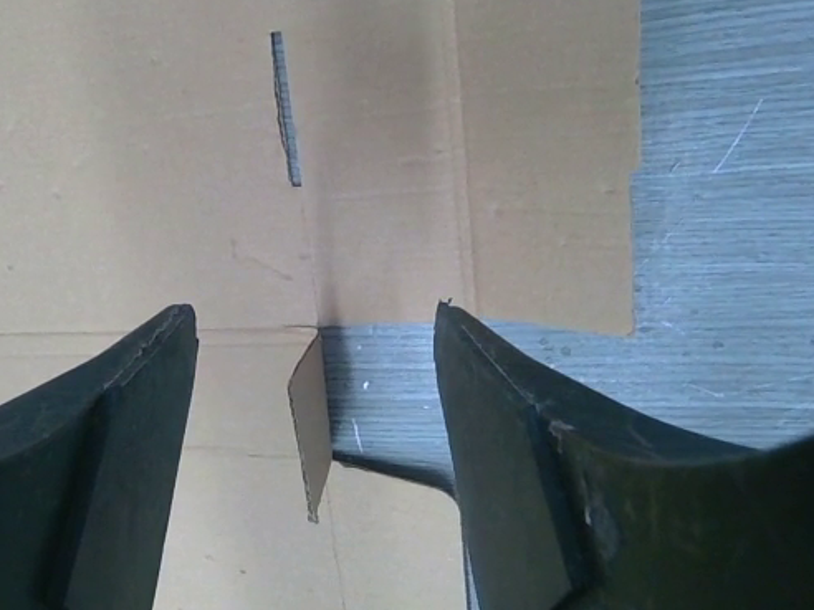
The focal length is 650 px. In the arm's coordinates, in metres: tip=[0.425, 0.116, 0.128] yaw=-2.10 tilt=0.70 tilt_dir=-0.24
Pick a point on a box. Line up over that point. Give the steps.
Box: at (86, 52)
Going straight down, the gripper lands at: (379, 224)
Error right in the image ~ -0.122 m
Error up in the image ~ 0.068 m
Image right, in the arm's axes = (cos(yaw), sin(yaw)) = (cos(-2.10), sin(-2.10)) = (-0.505, -0.863)
Image up, in the arm's axes = (-sin(yaw), cos(yaw)) = (0.863, -0.505)
Move = error right * image right + error up * image up = -0.122 * (-0.505, -0.863) + 0.068 * (0.863, -0.505) = (0.120, 0.071) m
Goal = tip + move = (0.425, 0.116) + (0.120, 0.071) = (0.545, 0.187) m
Distance to move = sqrt(0.120**2 + 0.071**2) = 0.139 m
Lined up to begin with (within 0.02 m)? 0.139 >= 0.02, so no
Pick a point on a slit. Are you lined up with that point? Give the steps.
Slit: at (285, 114)
Going straight down, the gripper lands at: (379, 224)
Error right in the image ~ -0.037 m
Error up in the image ~ 0.042 m
Image right, in the arm's axes = (cos(yaw), sin(yaw)) = (cos(-2.10), sin(-2.10)) = (-0.505, -0.863)
Image up, in the arm's axes = (-sin(yaw), cos(yaw)) = (0.863, -0.505)
Move = error right * image right + error up * image up = -0.037 * (-0.505, -0.863) + 0.042 * (0.863, -0.505) = (0.055, 0.011) m
Goal = tip + move = (0.425, 0.116) + (0.055, 0.011) = (0.480, 0.127) m
Distance to move = sqrt(0.055**2 + 0.011**2) = 0.056 m
Lined up (within 0.02 m)? 0.056 >= 0.02, so no
